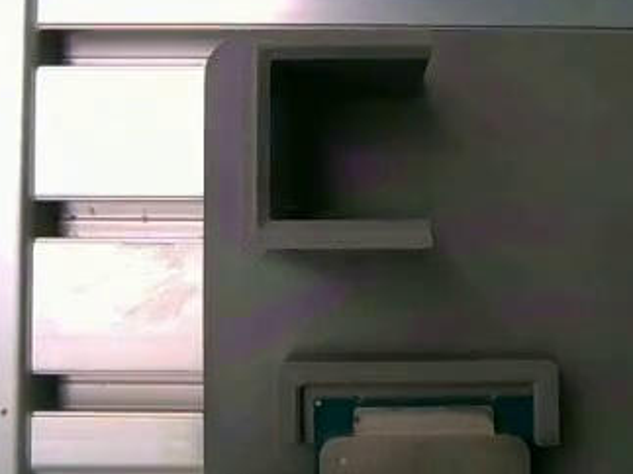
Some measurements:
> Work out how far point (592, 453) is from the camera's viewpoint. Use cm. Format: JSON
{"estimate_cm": 17.0}
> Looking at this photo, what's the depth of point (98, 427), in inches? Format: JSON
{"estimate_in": 7.3}
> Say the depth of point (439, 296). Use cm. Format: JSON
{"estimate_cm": 17.2}
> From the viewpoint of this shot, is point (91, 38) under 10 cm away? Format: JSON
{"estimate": false}
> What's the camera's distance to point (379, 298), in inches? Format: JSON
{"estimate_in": 6.8}
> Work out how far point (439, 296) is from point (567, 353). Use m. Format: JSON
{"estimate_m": 0.031}
